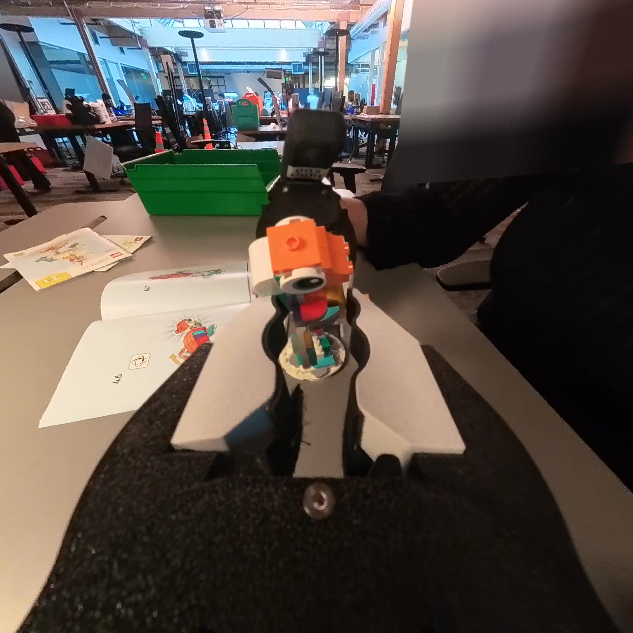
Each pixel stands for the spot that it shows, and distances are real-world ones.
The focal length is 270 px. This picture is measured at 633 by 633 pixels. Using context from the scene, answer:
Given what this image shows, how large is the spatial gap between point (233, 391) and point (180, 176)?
1.988ft

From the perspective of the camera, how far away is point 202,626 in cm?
3.7

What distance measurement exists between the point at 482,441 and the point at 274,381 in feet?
0.183

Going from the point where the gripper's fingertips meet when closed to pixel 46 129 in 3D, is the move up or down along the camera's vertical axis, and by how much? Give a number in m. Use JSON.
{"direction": "up", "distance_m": 2.267}

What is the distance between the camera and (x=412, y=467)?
0.207 feet

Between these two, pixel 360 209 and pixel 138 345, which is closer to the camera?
pixel 138 345

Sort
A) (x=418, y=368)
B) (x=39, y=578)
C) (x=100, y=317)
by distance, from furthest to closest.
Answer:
1. (x=100, y=317)
2. (x=39, y=578)
3. (x=418, y=368)

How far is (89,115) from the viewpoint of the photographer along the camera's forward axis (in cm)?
330.2

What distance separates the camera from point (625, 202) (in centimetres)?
20.8

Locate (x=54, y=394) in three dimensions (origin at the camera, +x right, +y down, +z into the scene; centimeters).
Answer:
(-22.2, 6.6, 22.6)

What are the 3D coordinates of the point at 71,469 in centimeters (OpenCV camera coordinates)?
(-16.6, 10.4, 18.0)

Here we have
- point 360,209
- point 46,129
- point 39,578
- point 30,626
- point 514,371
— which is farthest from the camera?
point 46,129

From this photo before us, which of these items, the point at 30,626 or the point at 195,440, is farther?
the point at 195,440

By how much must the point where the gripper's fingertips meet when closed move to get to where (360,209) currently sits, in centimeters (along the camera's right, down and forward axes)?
(6.3, -13.8, 23.0)

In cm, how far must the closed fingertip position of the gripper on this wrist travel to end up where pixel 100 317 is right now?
29.7

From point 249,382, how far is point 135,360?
23.0cm

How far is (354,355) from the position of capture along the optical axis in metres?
0.109

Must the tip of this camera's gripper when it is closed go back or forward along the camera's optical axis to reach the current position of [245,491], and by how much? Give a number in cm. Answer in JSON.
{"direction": "back", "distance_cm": 10.1}

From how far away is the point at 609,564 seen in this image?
141 mm

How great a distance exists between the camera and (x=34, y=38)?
172.83 inches

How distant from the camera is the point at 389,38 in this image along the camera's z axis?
14.430ft

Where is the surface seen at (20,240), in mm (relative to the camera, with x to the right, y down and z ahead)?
(-548, -141, 491)

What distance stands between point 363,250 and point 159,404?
413 mm

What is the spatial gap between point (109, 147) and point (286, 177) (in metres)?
4.487

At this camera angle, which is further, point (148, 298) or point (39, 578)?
point (148, 298)

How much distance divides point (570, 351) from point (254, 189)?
0.553 m

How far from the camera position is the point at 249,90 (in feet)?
14.056
